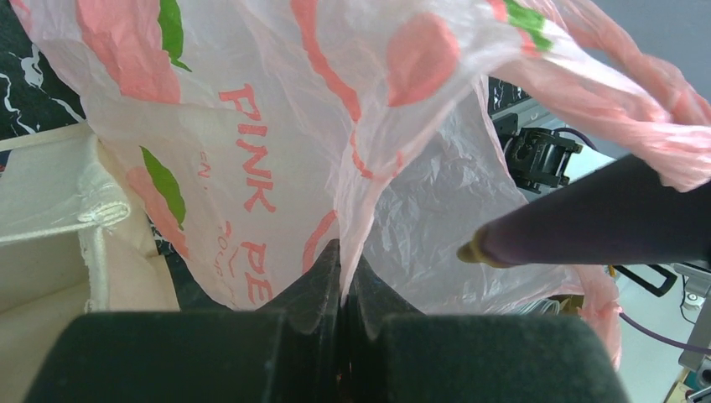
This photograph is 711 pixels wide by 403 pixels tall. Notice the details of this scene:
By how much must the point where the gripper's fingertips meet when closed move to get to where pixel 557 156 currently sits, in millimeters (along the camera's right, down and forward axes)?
(286, -84, 342)

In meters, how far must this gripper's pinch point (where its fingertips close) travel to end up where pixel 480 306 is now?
0.182

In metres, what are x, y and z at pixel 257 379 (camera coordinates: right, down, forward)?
(-0.008, 0.015, 0.030)

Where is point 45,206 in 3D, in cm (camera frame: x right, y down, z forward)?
(-12.3, 0.1, 14.5)

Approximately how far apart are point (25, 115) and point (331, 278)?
1.007 ft

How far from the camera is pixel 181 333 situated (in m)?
0.032

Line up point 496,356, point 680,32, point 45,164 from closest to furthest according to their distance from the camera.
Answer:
point 496,356 < point 45,164 < point 680,32

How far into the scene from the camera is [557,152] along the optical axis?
0.490 meters

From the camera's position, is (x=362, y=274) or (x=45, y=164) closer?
(x=362, y=274)

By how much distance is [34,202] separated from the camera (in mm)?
153

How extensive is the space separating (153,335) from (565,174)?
568 millimetres

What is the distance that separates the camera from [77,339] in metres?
0.032

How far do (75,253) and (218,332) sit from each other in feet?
1.207

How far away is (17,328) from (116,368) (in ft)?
1.299

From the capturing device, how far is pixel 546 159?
0.493 meters

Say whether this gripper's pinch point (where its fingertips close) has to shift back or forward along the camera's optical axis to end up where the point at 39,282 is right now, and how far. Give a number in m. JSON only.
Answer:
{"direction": "forward", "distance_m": 0.159}

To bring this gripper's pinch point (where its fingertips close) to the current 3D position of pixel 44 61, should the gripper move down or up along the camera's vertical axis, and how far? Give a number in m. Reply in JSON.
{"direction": "up", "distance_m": 0.125}

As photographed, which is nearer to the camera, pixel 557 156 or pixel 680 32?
pixel 557 156

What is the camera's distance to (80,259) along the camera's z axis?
1.054 ft

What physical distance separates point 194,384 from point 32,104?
344 mm

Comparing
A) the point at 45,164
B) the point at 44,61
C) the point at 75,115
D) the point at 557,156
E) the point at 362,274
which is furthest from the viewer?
the point at 557,156

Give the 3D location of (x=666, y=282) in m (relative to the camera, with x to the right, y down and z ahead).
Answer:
(1.315, 0.321, 1.483)

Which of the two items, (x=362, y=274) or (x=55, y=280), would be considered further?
(x=55, y=280)

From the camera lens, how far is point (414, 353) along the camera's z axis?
0.031 metres

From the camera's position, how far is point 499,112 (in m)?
0.622

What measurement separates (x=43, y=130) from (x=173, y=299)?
19.5 cm

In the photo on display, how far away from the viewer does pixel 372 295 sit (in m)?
0.089
